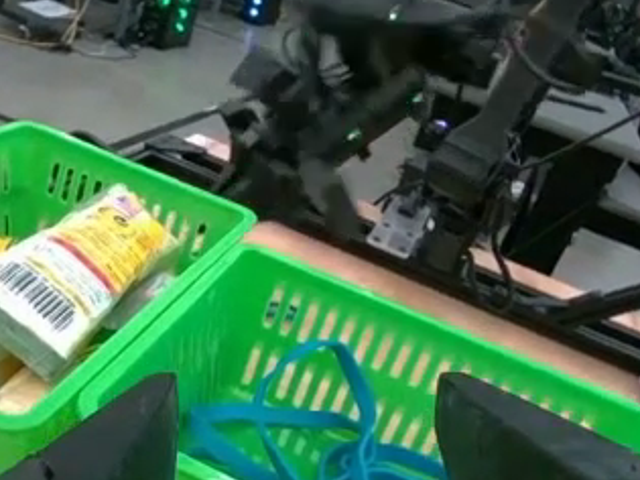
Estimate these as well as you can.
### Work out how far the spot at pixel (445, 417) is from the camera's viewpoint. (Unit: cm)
10.3 cm, roughly.

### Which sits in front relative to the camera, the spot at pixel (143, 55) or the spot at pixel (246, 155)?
The spot at pixel (246, 155) is nearer.

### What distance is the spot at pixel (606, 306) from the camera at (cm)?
70.5 cm or so.

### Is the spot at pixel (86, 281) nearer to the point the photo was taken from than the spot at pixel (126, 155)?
yes

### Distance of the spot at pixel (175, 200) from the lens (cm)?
Around 26.5 cm.

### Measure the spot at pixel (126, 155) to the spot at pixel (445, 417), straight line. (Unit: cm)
Roughly 70.9 cm in a straight line.

